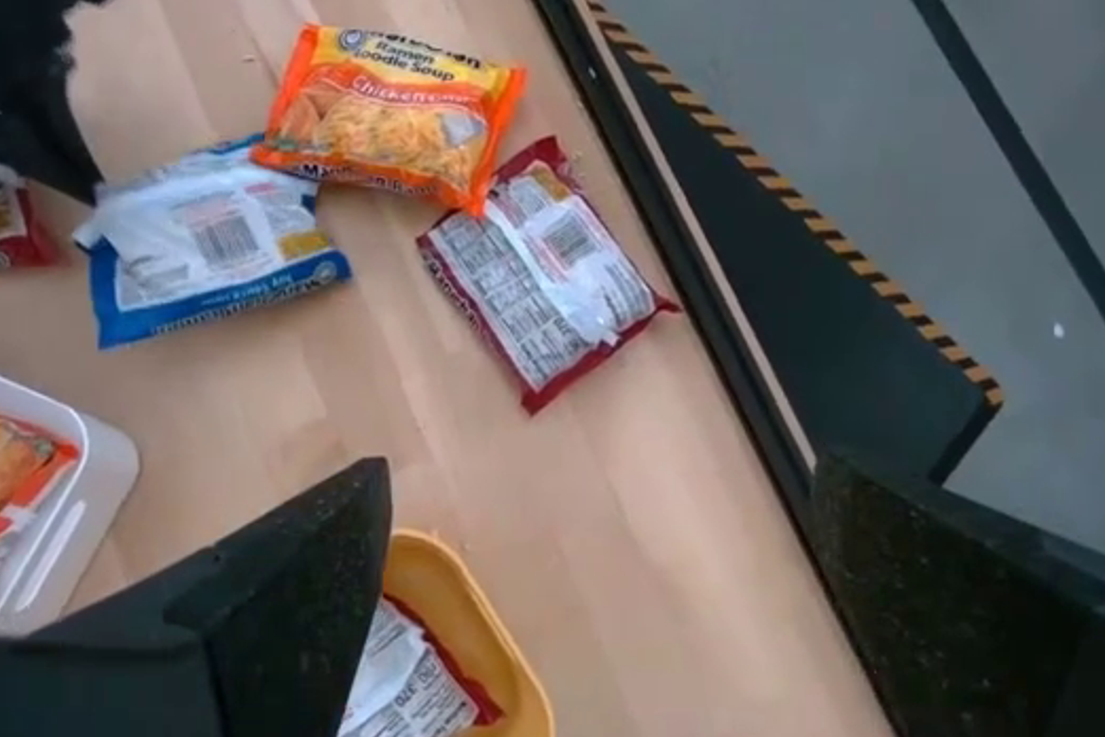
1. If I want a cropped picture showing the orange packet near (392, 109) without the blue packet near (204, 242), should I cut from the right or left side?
left
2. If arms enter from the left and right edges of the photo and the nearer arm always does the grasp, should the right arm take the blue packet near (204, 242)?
no
